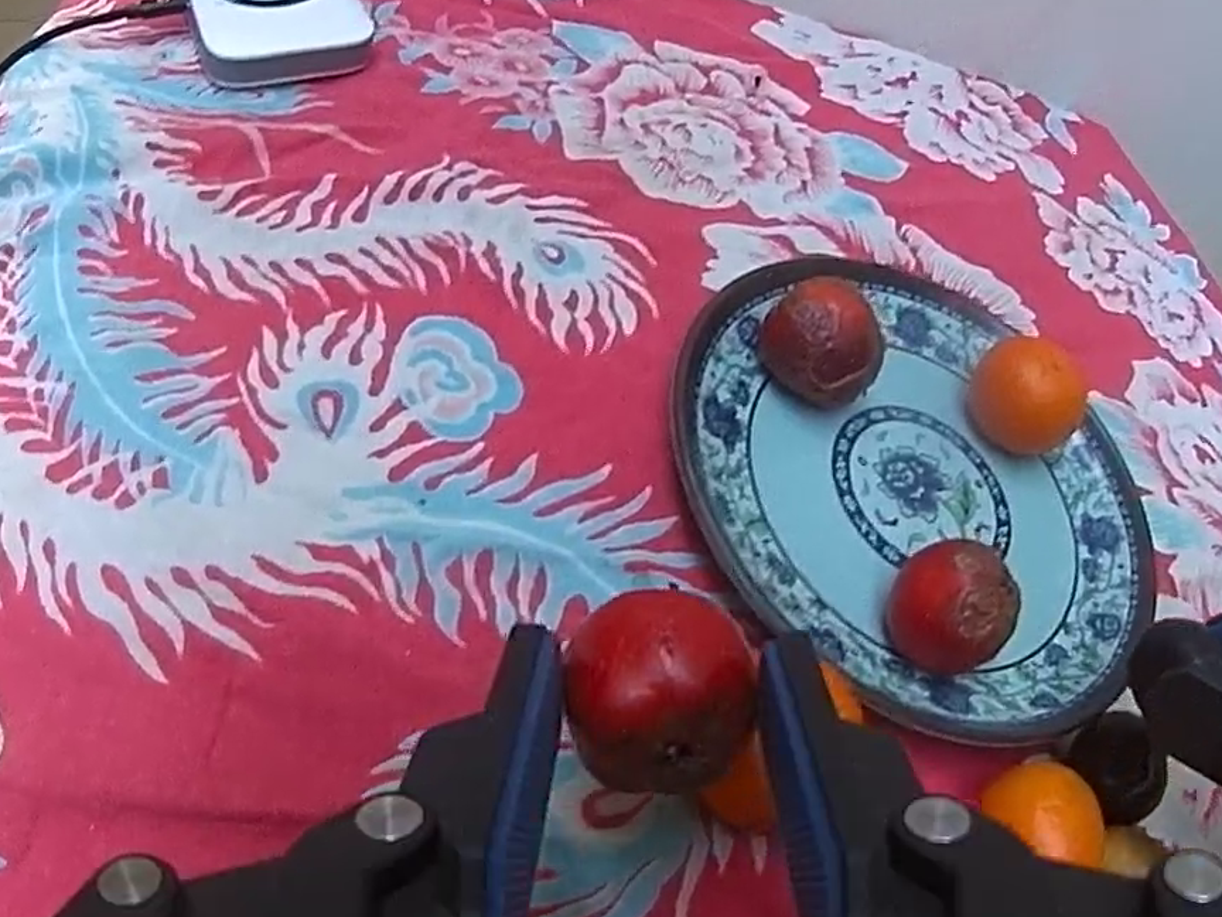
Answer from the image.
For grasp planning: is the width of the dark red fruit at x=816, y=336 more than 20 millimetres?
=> Yes.
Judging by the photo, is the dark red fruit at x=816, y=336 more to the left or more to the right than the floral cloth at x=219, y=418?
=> Right.
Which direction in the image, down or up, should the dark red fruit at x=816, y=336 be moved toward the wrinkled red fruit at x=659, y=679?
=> Down.
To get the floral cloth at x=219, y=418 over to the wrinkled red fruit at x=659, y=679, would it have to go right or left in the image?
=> Right.
